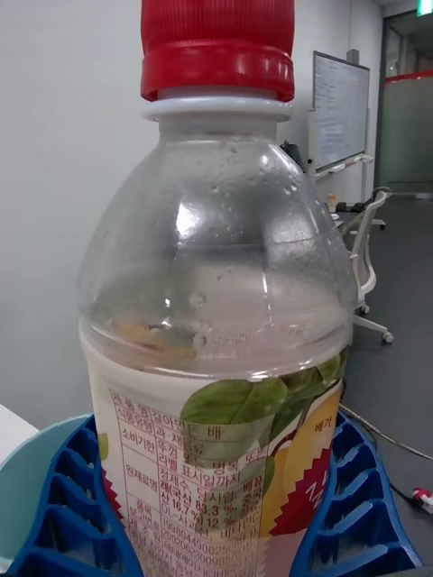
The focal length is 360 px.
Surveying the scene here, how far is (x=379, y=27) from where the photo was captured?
195.69 inches

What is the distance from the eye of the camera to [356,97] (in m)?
3.611

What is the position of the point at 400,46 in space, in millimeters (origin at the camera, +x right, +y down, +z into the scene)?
(2835, -3696, 5275)

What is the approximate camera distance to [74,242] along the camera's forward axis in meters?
1.555

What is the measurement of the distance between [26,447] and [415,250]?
4071mm

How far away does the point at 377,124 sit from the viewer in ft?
18.727

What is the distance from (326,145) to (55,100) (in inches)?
96.06

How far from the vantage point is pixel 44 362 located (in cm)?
153.1

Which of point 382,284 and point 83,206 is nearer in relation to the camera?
point 83,206

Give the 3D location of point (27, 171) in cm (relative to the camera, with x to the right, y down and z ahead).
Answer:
(-70.6, -45.6, 133.7)

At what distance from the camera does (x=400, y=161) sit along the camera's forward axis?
5.689 metres

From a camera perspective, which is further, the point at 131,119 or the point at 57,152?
the point at 131,119

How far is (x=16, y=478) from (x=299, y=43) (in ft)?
12.255

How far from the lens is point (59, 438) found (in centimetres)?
41.2

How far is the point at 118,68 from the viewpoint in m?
1.601

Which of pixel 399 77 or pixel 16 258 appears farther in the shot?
pixel 399 77

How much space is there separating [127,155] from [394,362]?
186.8cm

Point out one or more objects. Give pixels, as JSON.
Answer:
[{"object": "PET bottle", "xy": [217, 361]}]
